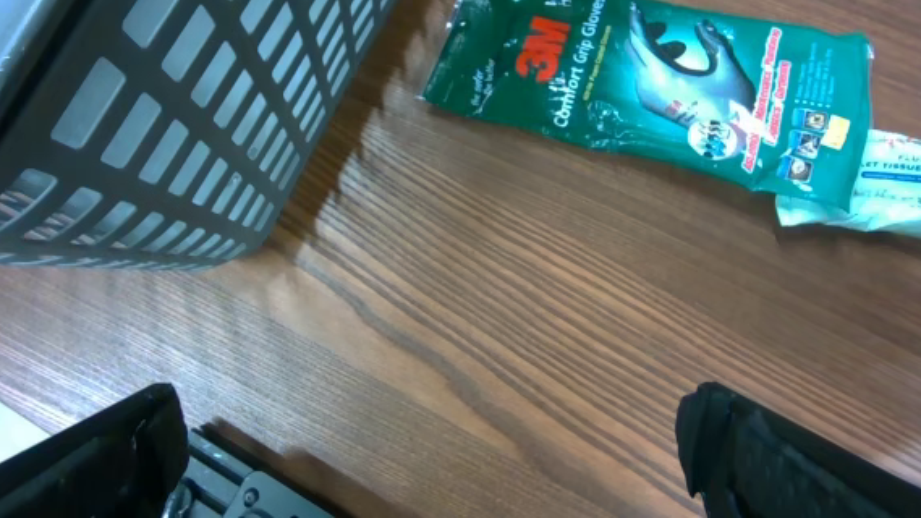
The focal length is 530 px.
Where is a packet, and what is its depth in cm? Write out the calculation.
Pixel: (721, 94)
Opposite edges: (450, 32), (867, 126)
Size in the image = sqrt((867 - 450)^2 + (126 - 32)^2) = 427 px
Real size: about 29.7 cm
Depth = focal length * real size / size in the image = 530 * 29.7 / 427 = 36.9 cm
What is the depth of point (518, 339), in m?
0.366
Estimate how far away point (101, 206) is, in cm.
18.3
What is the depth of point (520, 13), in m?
0.402
